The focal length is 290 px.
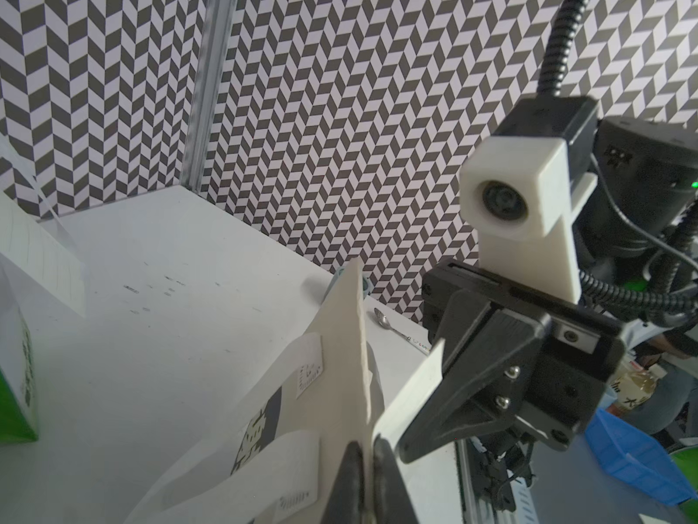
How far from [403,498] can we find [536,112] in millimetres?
129

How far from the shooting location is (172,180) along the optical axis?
66.4 centimetres

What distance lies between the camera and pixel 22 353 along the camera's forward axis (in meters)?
0.23

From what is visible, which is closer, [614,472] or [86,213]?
[86,213]

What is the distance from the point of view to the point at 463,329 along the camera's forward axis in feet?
0.46

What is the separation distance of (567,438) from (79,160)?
63.8 centimetres

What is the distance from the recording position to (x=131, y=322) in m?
0.37

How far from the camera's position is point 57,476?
0.24 m

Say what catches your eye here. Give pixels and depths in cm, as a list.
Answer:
- spoon (386, 321): 60.8 cm

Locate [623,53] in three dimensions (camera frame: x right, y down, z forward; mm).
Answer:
(443, -316, 487)

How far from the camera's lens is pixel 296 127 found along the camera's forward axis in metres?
0.64

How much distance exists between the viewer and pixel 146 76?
0.50m

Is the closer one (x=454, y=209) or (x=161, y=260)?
(x=161, y=260)

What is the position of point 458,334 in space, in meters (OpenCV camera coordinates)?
(0.054, 0.034, 0.141)

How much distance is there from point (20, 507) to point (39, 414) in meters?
0.07

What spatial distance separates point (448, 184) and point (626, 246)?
471 mm

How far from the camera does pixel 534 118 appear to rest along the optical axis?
11.3 cm

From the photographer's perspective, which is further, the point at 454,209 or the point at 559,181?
the point at 454,209
